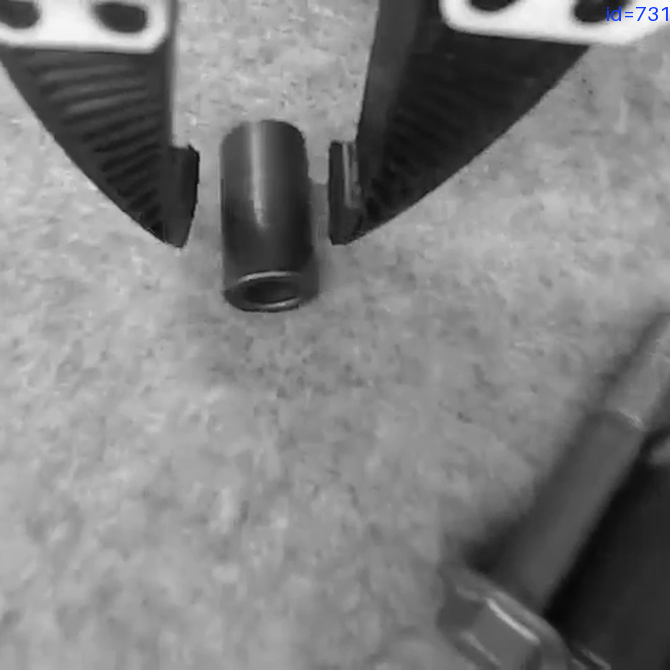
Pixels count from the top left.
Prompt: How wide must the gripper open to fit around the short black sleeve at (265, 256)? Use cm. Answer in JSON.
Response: {"estimate_cm": 1.7}

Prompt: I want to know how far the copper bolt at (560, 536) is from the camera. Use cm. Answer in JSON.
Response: {"estimate_cm": 10.0}

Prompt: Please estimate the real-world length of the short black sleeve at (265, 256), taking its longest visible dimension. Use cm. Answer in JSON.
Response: {"estimate_cm": 3.6}

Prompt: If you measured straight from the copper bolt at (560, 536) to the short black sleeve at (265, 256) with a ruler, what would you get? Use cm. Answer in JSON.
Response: {"estimate_cm": 6.6}

